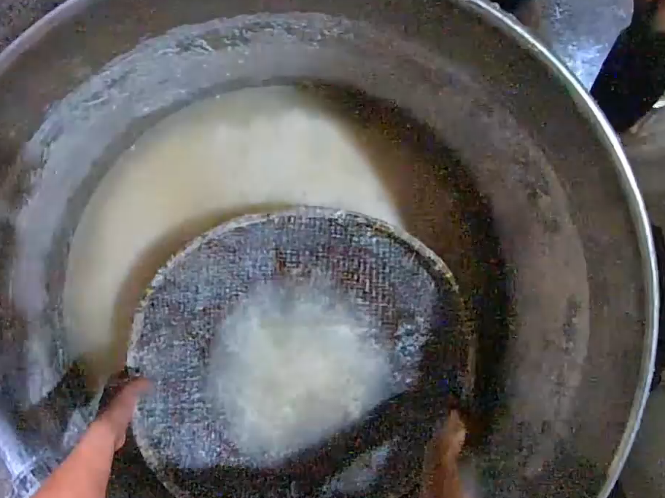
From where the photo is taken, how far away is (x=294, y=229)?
66.0cm

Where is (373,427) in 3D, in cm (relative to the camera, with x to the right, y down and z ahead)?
(7.9, 29.2, 70.9)

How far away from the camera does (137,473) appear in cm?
60.0

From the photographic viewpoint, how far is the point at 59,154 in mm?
462

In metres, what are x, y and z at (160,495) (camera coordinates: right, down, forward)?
(-0.256, 0.403, 0.608)

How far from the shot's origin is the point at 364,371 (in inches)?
28.94

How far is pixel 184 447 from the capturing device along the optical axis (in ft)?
2.218

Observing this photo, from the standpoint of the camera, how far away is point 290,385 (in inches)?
28.71

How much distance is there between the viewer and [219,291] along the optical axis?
67.8cm

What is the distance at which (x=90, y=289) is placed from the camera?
27.61 inches

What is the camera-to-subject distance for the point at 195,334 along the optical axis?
2.228 feet

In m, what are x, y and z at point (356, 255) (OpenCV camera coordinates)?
(0.036, 0.010, 0.687)

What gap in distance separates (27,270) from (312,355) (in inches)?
18.16

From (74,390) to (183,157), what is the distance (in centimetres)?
43.5
